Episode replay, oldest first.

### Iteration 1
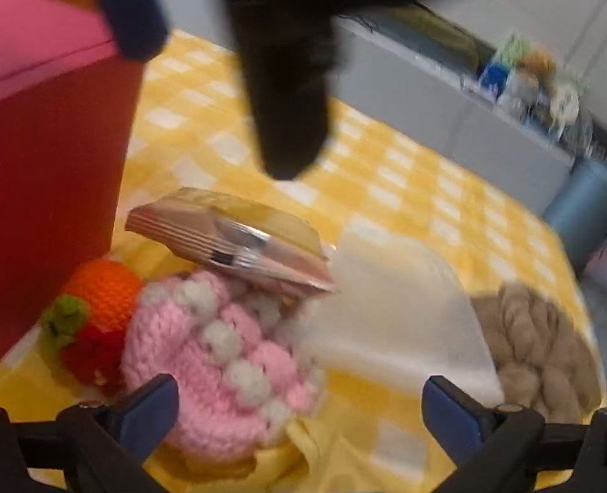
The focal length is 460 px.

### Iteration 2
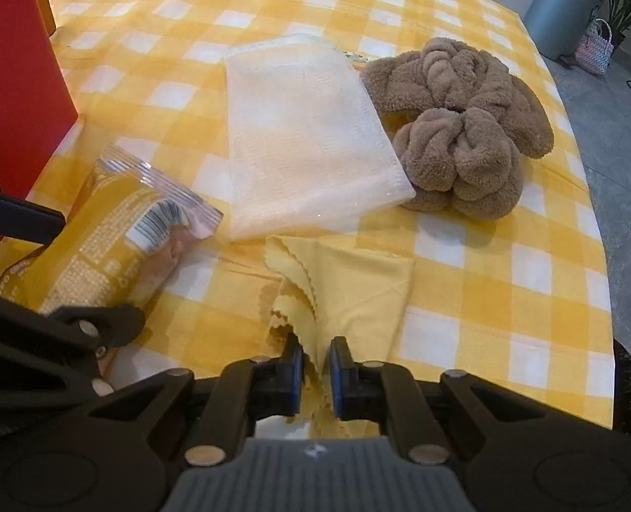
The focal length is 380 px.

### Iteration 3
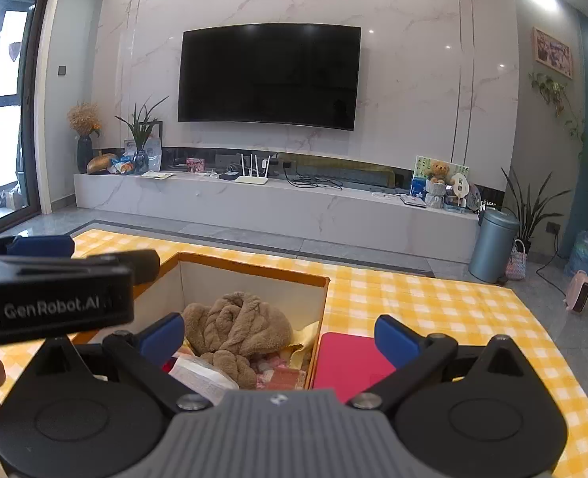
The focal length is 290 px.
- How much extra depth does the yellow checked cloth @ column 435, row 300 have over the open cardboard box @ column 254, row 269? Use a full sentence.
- The depth of the yellow checked cloth @ column 435, row 300 exceeds that of the open cardboard box @ column 254, row 269 by 15.6 cm.
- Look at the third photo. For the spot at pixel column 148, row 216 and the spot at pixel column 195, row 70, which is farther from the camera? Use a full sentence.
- Between the spot at pixel column 148, row 216 and the spot at pixel column 195, row 70, the object deeper in the scene is the spot at pixel column 148, row 216.
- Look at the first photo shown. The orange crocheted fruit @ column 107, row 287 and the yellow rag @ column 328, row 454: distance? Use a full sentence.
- The distance from the orange crocheted fruit @ column 107, row 287 to the yellow rag @ column 328, row 454 is 11.5 cm.
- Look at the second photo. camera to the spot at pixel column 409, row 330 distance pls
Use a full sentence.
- Measured from the camera, the spot at pixel column 409, row 330 is 17.4 cm away.
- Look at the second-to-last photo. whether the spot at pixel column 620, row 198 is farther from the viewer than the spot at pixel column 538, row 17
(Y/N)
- N.
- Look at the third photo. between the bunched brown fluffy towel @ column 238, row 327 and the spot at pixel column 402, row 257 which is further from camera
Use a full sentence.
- Between the bunched brown fluffy towel @ column 238, row 327 and the spot at pixel column 402, row 257, the one lying at greater depth is the spot at pixel column 402, row 257.
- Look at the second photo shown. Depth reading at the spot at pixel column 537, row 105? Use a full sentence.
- The spot at pixel column 537, row 105 lies at roughly 19.7 cm from the camera.
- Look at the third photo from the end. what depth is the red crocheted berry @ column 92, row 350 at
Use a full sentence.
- The estimated depth of the red crocheted berry @ column 92, row 350 from the camera is 16.1 cm.
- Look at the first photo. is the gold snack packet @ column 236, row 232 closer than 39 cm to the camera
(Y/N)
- Y.
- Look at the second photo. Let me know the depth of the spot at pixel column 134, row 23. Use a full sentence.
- The range from the camera to the spot at pixel column 134, row 23 is 26.3 cm.
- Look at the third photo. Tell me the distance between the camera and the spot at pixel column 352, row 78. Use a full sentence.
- The z-distance from the camera to the spot at pixel column 352, row 78 is 157.2 cm.
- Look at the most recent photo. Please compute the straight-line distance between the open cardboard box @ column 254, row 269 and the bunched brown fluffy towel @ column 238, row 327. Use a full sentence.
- As the crow flies, the open cardboard box @ column 254, row 269 to the bunched brown fluffy towel @ column 238, row 327 is 9.4 cm.
